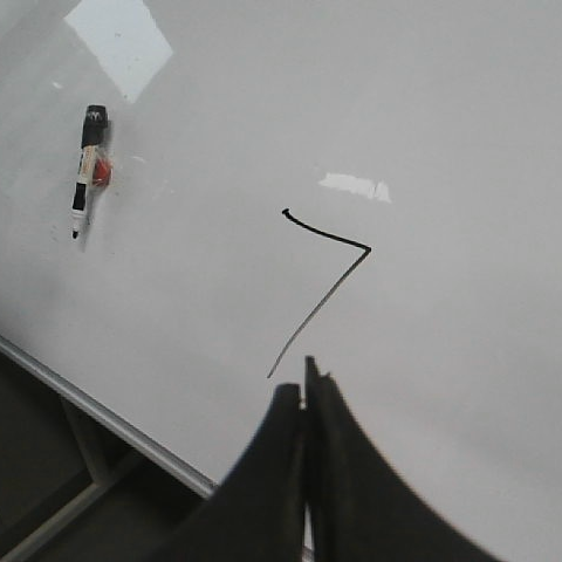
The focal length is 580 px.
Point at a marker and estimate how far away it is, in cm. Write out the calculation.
Position in the image: (95, 122)
Edge pixels: (72, 221), (99, 105)
Apparent span = sqrt((99 - 72)^2 + (221 - 105)^2) = 119 px
Actual span ≈ 12.5 cm
Distance from the camera = focal length * actual span / apparent span = 580 * 12.5 / 119 = 60.9 cm
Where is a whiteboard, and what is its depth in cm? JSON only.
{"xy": [487, 143], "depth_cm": 39.4}
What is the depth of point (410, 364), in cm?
41.8
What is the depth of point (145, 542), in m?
1.246
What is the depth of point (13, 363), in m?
0.734
